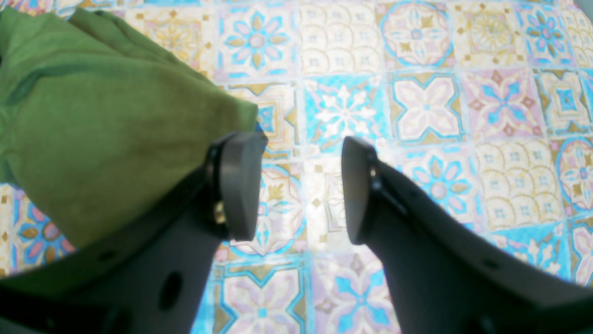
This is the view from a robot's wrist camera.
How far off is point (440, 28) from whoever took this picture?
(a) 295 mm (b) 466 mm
a
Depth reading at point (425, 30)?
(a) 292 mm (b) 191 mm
a
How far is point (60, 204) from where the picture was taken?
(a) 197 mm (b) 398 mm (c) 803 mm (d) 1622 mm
a
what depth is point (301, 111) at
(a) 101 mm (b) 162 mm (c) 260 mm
c
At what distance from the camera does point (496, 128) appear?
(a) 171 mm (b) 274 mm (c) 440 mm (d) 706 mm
b
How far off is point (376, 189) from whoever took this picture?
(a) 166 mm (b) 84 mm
b
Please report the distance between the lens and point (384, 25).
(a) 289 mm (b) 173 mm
a
